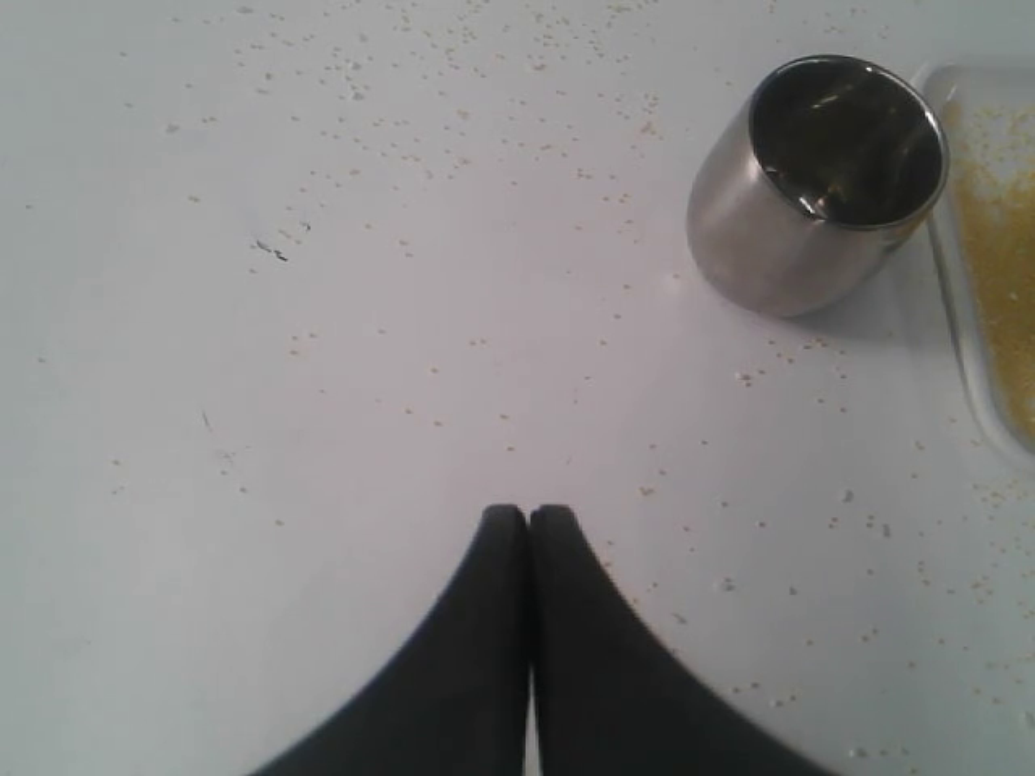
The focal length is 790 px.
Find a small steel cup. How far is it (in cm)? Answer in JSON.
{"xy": [828, 168], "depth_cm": 29.5}
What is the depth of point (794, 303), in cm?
28.4
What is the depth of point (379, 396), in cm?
28.3
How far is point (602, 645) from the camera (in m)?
0.079
